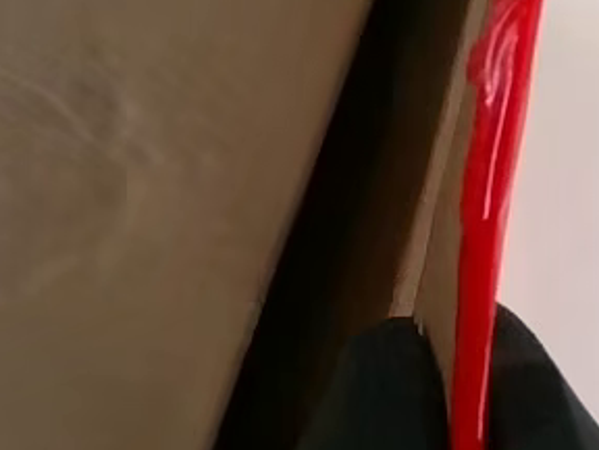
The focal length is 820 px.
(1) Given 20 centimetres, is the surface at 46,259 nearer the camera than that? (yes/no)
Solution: Yes
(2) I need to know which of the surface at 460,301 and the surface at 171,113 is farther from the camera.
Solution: The surface at 171,113
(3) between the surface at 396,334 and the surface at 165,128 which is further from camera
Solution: The surface at 165,128
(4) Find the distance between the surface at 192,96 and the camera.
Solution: 10.9 centimetres
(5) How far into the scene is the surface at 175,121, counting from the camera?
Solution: 10.9 centimetres
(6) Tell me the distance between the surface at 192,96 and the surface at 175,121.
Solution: 0.4 centimetres
